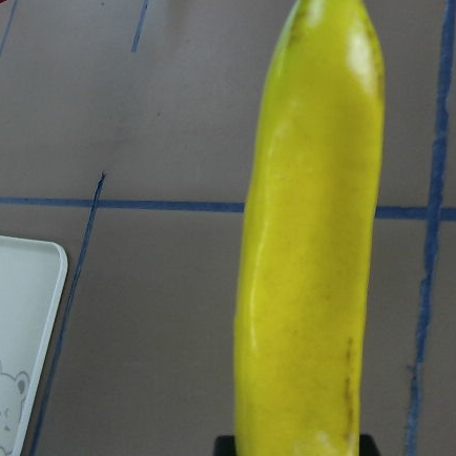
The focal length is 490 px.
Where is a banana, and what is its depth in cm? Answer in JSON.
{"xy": [316, 164], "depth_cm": 11.0}
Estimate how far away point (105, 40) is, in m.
0.684
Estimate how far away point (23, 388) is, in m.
0.570
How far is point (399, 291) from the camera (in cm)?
34.9
